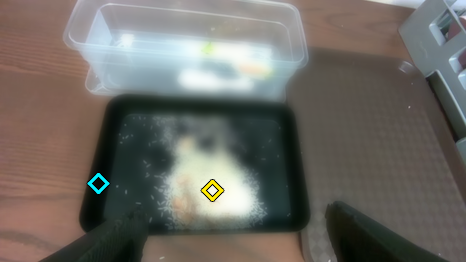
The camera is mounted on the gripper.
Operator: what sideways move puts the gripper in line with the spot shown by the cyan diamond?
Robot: 16.8 centimetres left or so.
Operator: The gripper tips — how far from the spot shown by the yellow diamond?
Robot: 23.5 centimetres.
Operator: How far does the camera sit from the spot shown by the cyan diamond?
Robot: Estimated at 29.1 centimetres.
